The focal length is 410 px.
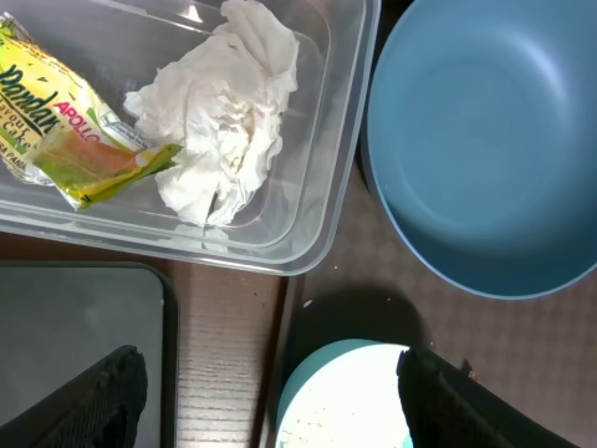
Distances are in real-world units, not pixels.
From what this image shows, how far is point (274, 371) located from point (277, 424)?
0.032 meters

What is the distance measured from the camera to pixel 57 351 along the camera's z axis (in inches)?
8.93

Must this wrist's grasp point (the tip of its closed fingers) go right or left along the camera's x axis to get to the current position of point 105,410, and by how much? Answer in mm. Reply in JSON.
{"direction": "left", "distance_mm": 29}

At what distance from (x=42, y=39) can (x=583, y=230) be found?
363mm

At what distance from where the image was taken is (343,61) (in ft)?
0.578

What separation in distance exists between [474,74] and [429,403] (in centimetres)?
27.5

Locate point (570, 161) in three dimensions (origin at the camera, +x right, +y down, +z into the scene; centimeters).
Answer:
(19.7, -4.6, 30.7)

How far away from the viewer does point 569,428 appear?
33.2cm

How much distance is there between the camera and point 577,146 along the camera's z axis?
30.3 centimetres

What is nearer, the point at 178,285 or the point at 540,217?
the point at 178,285

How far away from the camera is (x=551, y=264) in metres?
0.280

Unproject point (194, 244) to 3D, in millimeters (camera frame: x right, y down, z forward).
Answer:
(-62, 12, 235)

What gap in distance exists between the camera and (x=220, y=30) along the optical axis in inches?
7.93

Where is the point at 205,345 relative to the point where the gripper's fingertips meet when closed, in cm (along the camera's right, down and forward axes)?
(-5.2, 4.3, 15.8)

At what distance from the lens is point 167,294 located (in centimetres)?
24.4

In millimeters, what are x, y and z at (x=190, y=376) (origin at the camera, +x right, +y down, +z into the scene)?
(-69, 96, 251)

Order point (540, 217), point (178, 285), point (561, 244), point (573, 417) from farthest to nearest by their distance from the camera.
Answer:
1. point (573, 417)
2. point (540, 217)
3. point (561, 244)
4. point (178, 285)

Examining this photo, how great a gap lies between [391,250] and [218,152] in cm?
14.1

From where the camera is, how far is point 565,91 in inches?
11.82

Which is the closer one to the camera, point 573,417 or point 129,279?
point 129,279

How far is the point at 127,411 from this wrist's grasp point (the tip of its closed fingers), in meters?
0.032

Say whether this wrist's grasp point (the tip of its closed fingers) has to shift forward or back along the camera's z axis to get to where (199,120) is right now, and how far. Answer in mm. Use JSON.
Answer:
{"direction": "forward", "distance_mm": 100}

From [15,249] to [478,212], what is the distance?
0.305m

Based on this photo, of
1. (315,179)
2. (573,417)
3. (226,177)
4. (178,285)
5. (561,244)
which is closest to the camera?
(315,179)

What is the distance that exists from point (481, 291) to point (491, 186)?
0.298 ft

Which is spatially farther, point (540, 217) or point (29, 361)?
point (540, 217)

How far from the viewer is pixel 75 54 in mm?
224
